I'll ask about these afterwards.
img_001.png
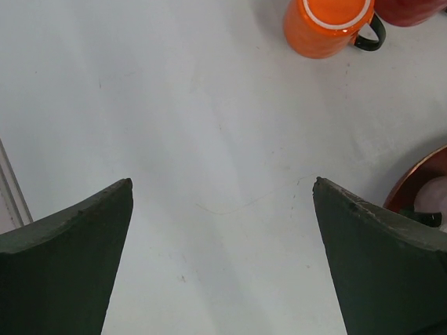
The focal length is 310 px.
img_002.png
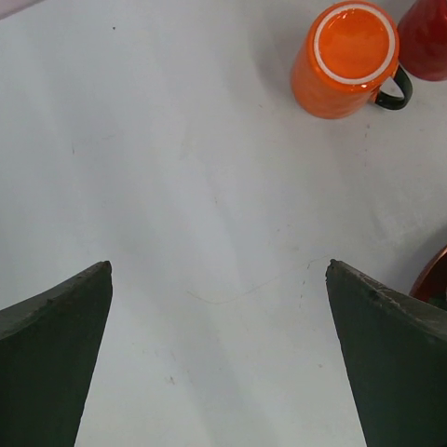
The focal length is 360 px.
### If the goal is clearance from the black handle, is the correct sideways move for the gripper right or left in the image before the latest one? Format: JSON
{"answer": "left"}

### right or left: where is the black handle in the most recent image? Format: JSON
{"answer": "right"}

